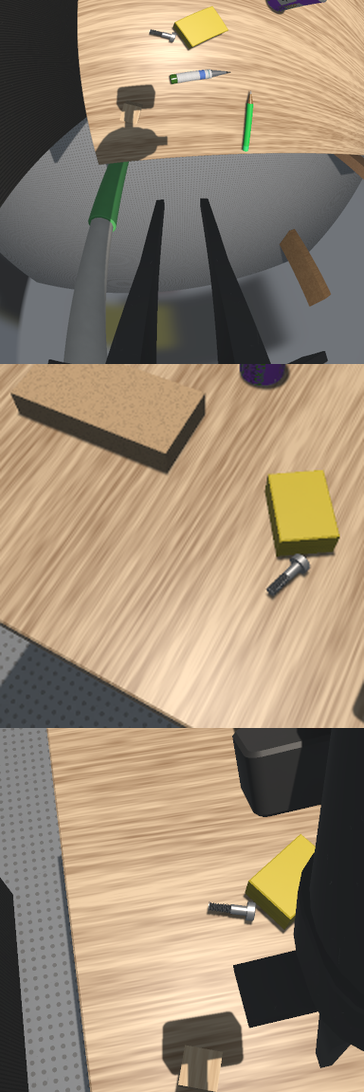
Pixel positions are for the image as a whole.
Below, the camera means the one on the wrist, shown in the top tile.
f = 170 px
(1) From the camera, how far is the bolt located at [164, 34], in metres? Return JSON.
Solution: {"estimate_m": 0.205}
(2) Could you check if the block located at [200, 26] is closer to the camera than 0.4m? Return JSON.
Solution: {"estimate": true}
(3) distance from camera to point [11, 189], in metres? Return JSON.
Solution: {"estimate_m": 0.282}
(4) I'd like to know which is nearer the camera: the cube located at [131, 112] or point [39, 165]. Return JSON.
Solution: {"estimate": "cube located at [131, 112]"}
